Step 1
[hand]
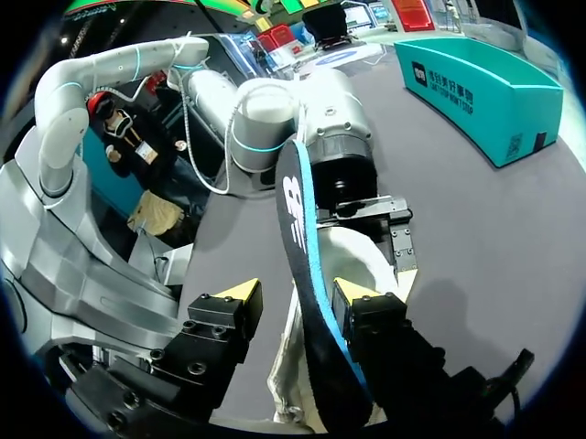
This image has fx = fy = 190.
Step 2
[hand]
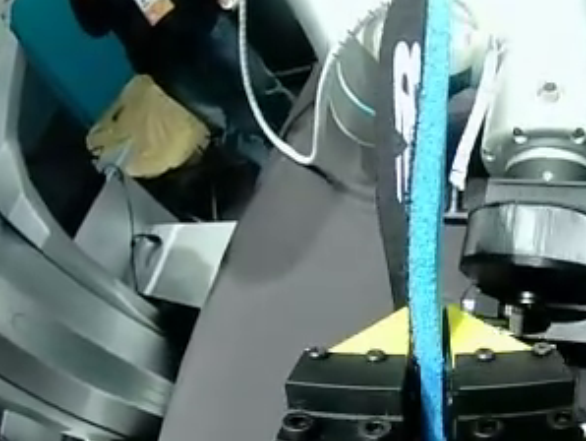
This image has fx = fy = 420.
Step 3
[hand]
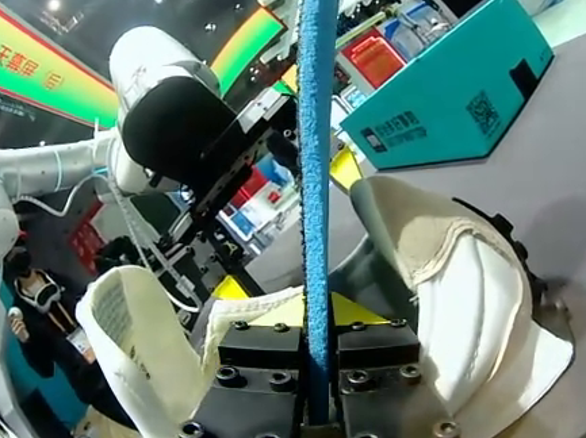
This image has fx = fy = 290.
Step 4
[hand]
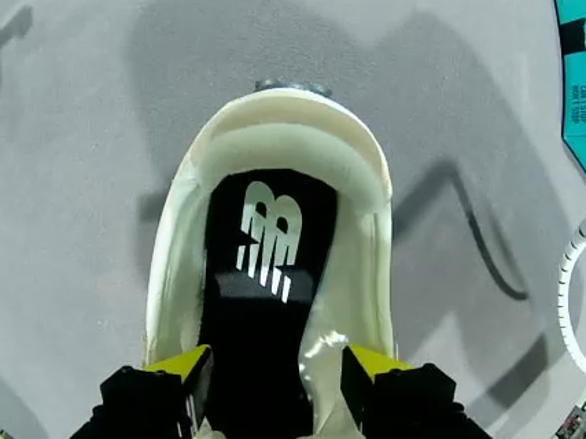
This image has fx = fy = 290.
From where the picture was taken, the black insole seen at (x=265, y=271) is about 6 inches away.
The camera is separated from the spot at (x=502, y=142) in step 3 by 10 inches.
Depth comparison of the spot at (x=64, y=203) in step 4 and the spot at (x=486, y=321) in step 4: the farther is the spot at (x=486, y=321) in step 4.
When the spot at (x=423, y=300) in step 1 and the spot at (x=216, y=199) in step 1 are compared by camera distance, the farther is the spot at (x=216, y=199) in step 1.
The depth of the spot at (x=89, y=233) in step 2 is 41 inches.
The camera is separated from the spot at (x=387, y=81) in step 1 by 18 inches.
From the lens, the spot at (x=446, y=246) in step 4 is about 8 inches away.
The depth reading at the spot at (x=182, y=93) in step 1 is 15 inches.
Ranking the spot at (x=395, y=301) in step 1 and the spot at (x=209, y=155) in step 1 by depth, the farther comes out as the spot at (x=209, y=155) in step 1.
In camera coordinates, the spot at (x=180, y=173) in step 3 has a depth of 8 inches.
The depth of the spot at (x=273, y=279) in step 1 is 10 inches.
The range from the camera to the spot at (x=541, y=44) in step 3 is 10 inches.
